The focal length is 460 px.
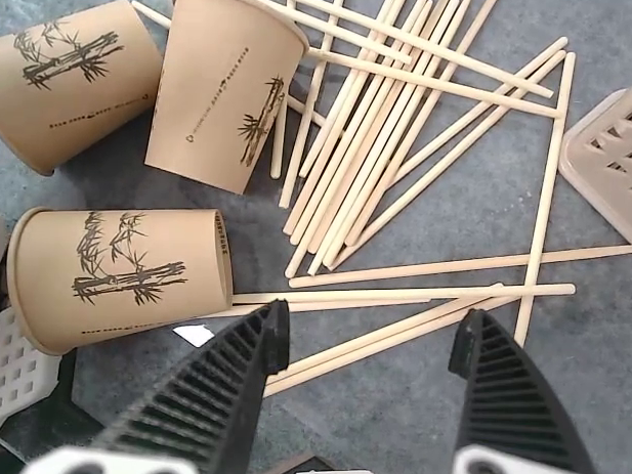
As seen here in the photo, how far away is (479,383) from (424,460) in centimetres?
17.4

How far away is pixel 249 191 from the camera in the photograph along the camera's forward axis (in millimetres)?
277

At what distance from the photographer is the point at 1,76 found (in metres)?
0.217

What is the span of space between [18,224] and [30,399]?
101 mm

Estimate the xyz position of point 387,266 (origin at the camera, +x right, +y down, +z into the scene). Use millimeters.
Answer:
(41, 17, 265)

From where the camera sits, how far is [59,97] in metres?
0.235

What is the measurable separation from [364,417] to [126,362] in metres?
0.136

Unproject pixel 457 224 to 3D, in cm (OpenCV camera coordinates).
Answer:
(8.2, -0.7, 26.7)

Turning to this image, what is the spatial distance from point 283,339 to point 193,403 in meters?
0.037

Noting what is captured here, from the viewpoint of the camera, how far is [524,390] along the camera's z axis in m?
0.091

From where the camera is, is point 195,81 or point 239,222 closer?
point 195,81

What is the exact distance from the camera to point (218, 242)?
0.226 metres

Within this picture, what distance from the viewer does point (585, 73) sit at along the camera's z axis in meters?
0.281

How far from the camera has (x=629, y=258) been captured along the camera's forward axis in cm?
26.0

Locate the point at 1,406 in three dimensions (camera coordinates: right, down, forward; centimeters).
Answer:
(-16.7, 9.1, 24.8)

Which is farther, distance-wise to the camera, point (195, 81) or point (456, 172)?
point (456, 172)

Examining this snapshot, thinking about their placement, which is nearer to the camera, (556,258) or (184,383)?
(184,383)

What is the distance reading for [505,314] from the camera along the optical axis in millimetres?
256

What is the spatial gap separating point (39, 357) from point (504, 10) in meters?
0.339

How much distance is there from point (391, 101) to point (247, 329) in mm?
204

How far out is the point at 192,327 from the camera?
264mm

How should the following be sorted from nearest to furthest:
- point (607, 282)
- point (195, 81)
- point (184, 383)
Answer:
point (184, 383) → point (195, 81) → point (607, 282)

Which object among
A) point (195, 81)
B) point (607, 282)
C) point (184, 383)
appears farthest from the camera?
point (607, 282)
